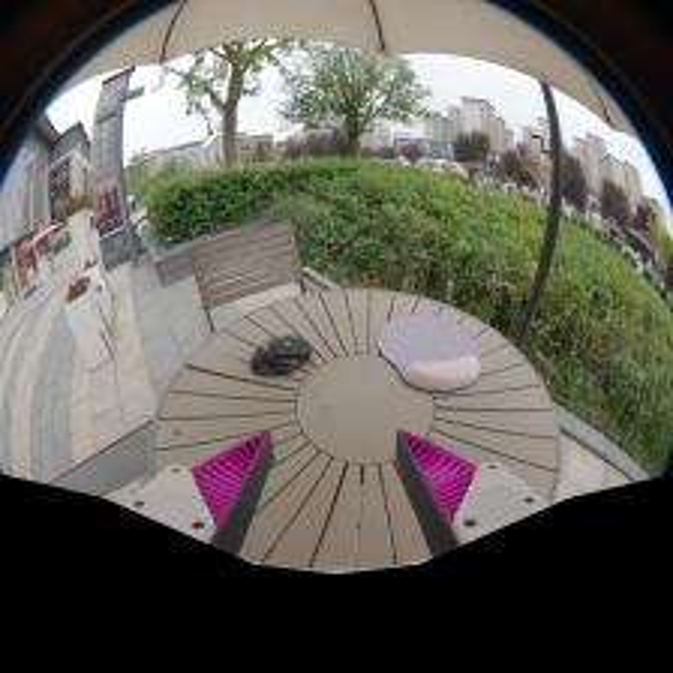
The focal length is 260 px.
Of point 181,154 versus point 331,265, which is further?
point 181,154

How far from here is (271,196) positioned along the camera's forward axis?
322.4cm

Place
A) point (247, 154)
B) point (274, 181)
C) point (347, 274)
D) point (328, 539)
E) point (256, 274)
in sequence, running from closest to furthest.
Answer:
point (328, 539) → point (256, 274) → point (347, 274) → point (274, 181) → point (247, 154)

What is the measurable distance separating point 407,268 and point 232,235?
1.388 metres

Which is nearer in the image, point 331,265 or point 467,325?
point 467,325

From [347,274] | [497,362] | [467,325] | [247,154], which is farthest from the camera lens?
[247,154]

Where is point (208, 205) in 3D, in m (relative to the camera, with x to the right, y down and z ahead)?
(-1.609, -1.629, 2.725)

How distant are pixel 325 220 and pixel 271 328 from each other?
6.748 ft

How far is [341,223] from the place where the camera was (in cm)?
244.9

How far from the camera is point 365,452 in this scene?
1.221ft

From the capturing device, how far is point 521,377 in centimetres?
47.3

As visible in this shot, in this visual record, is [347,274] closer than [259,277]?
No

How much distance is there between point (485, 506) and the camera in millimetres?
66

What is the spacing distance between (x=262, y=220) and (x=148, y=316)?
1.962 m

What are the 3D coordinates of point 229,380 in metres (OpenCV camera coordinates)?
(-0.214, 0.089, 0.491)

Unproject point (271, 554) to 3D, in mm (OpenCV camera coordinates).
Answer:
(-84, 282, 238)

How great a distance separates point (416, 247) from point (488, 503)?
2.069 m

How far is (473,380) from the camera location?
18.51 inches

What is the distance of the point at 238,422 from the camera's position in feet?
1.359

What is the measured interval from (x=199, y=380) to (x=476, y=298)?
1.690 metres

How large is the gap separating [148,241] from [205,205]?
123.6cm

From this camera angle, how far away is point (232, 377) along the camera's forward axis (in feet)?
1.635

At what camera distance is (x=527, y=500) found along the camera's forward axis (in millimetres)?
61
